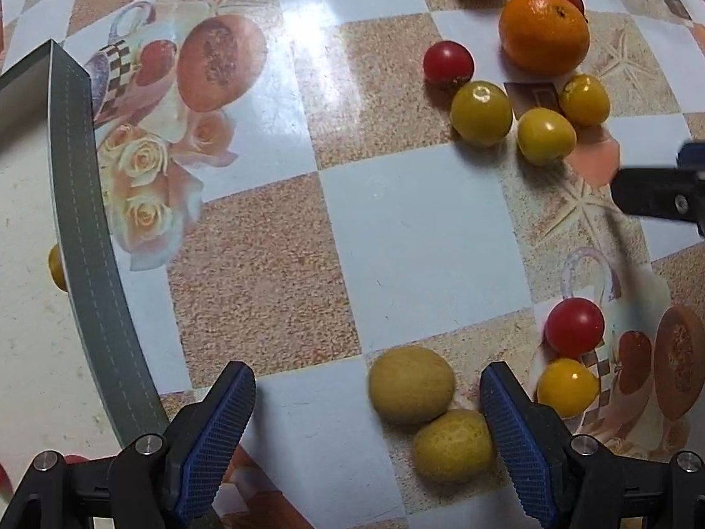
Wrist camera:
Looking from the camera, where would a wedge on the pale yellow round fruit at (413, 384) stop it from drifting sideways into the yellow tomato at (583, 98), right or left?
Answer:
Right
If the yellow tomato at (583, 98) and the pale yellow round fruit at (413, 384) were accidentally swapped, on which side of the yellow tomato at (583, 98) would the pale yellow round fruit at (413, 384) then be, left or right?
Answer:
Right
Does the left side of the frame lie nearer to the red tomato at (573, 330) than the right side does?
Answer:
No
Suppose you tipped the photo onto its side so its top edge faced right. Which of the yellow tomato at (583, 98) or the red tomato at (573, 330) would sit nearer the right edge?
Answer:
The yellow tomato
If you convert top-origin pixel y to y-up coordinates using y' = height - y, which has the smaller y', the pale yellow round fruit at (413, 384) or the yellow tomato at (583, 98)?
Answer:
The pale yellow round fruit
